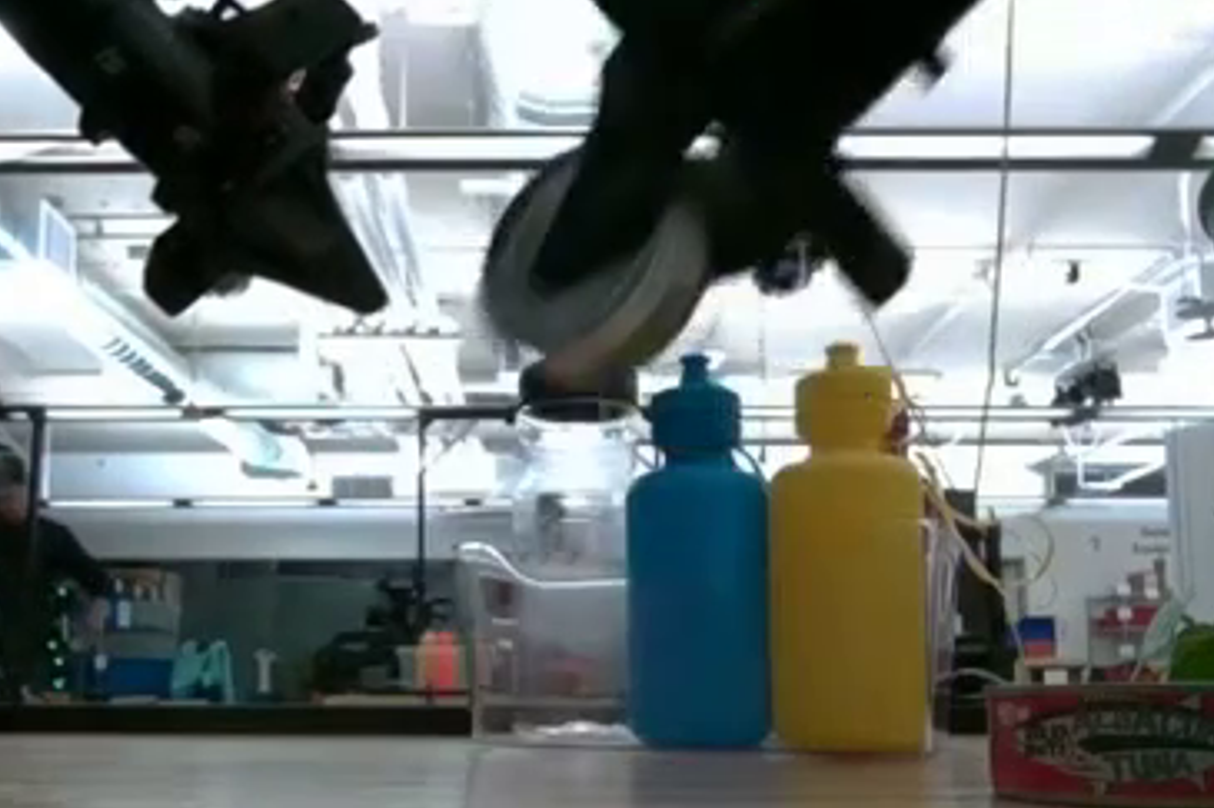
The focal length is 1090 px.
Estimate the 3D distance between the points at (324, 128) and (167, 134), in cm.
6.4
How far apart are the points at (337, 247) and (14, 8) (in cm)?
15.6
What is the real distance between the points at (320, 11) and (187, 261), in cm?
17.6
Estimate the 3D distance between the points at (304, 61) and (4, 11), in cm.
14.7
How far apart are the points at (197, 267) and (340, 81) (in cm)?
11.7
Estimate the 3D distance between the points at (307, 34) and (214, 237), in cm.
11.7
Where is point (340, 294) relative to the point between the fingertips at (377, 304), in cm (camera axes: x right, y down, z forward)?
-1.5, -0.2, -0.9
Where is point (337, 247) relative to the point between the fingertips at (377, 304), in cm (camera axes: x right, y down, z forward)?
-1.5, -2.1, -1.6
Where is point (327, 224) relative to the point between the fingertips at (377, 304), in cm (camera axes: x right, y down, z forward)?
-1.9, -3.1, -1.8
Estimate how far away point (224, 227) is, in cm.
48.4
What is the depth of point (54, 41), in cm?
44.6
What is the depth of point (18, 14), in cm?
44.5
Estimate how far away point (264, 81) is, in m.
0.39
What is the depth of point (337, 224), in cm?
48.2
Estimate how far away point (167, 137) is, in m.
0.45
